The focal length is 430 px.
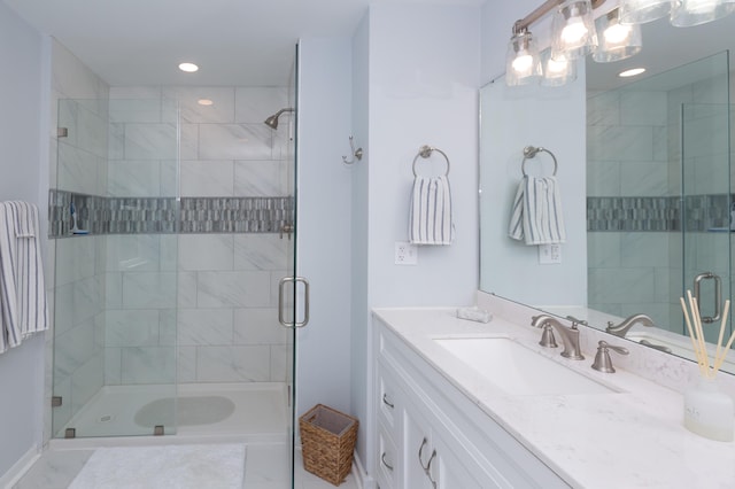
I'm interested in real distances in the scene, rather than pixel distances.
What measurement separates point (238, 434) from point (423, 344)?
70.8 inches

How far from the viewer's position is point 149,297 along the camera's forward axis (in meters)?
2.79

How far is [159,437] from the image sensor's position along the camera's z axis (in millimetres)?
2676

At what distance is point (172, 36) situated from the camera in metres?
2.52

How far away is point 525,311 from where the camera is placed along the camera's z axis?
1.82 metres

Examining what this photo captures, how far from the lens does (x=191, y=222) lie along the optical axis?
138 inches

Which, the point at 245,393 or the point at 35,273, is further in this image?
the point at 245,393

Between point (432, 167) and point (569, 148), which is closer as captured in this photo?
point (569, 148)

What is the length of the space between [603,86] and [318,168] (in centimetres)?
156

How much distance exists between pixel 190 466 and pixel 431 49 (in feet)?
8.63

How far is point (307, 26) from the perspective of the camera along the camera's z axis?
241 centimetres

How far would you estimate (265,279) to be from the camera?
358cm

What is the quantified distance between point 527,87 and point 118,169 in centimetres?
245

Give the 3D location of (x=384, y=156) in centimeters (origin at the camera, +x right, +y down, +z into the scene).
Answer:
(8, -44, 214)

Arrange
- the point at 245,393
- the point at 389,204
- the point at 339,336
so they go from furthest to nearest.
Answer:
the point at 245,393 → the point at 339,336 → the point at 389,204

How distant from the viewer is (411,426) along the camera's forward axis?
5.09ft

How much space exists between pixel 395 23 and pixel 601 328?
171 cm

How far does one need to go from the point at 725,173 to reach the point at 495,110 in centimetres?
121

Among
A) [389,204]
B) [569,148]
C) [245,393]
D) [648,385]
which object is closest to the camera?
[648,385]

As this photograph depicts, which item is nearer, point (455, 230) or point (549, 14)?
point (549, 14)

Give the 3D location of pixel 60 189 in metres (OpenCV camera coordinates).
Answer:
(-1.90, -0.34, 2.63)

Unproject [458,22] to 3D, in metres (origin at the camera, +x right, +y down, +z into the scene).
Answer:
(0.47, -1.14, 2.20)

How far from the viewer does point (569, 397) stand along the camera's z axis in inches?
41.6
